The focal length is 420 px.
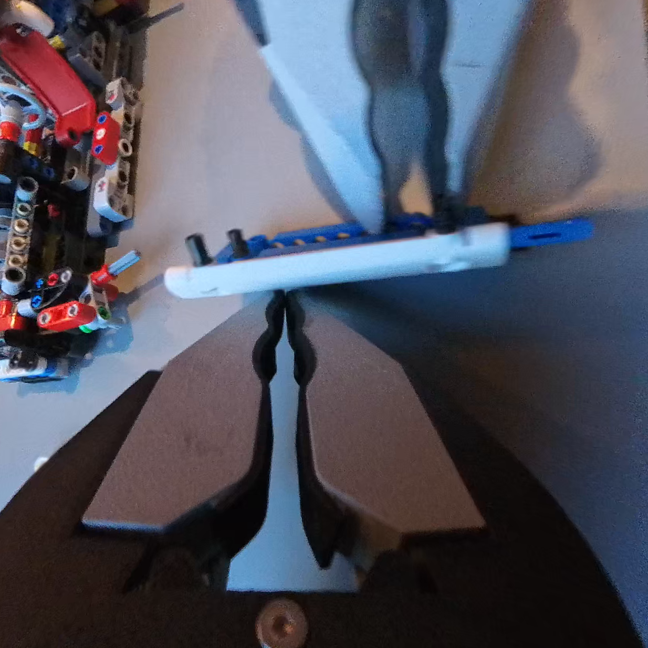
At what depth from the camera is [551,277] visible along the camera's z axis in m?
0.13

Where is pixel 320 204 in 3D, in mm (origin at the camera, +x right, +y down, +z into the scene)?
(-2, -45, 164)

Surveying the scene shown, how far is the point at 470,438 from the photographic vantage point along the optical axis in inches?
3.22

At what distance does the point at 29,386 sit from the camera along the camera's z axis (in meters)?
0.19

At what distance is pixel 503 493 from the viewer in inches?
2.82

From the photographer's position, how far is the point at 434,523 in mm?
66

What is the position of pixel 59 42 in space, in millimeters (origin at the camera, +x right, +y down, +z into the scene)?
(-133, -141, 204)

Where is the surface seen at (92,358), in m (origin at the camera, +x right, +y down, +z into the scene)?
(-0.106, 0.016, 0.183)

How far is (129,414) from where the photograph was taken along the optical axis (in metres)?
0.08

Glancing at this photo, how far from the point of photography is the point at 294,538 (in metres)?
0.14

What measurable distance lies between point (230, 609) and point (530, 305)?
0.12 m

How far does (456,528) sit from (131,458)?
5.5 cm

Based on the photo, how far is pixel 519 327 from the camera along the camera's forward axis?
131mm

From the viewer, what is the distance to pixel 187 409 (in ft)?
0.27
